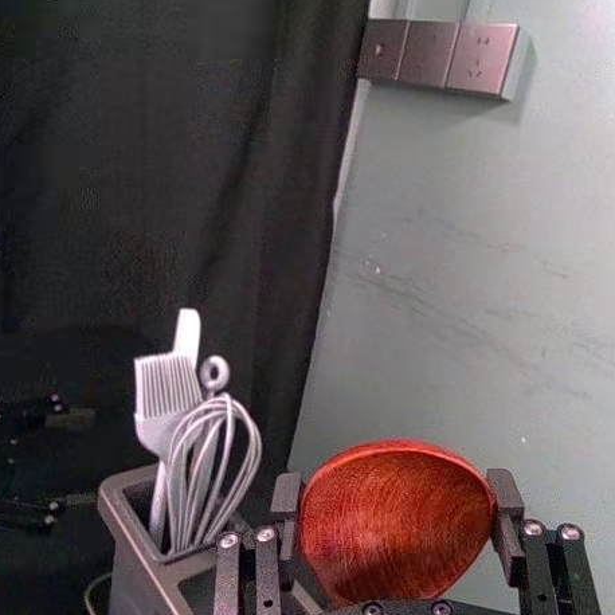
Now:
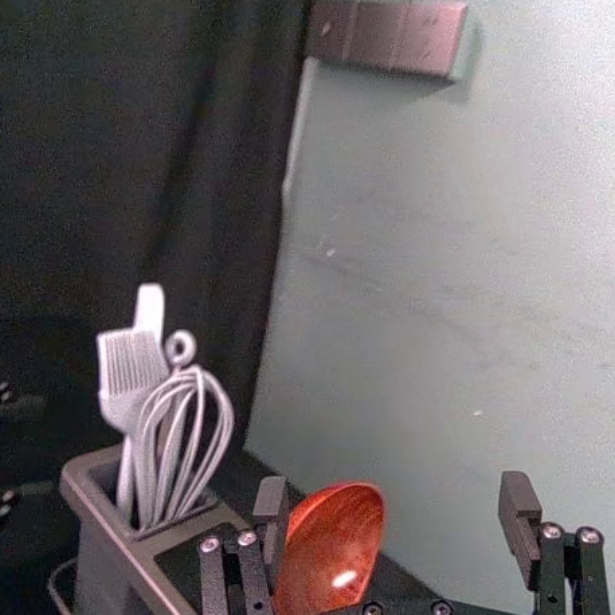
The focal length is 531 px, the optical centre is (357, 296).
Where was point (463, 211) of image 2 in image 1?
[513, 232]
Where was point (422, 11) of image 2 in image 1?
[474, 31]
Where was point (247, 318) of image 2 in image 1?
[294, 333]
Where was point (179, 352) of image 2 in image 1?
[213, 377]
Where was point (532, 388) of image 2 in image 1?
[581, 418]
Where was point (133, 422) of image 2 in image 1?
[166, 445]
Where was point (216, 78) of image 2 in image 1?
[270, 98]
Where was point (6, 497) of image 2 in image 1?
[51, 507]
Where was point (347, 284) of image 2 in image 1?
[393, 302]
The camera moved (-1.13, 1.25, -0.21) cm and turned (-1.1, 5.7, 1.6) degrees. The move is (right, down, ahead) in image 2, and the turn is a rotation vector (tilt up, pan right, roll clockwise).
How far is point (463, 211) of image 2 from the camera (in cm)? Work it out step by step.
Same point in image 1: (513, 232)
Lens distortion: small
With the camera's turn undone = (513, 232) rotated by (1.1, -5.7, -1.6) degrees = (455, 220)
Shift in y = 220 - 211 = 9 px, too small to triangulate
Depth by eye ≈ 74.3 cm
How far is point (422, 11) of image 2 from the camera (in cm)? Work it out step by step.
Same point in image 1: (474, 31)
Lens distortion: small
With the camera's turn undone = (474, 31) rotated by (1.1, -5.7, -1.6) degrees = (413, 20)
Shift in x = 413 - 422 = -9 px, too small to triangulate
Depth by eye ≈ 70.7 cm
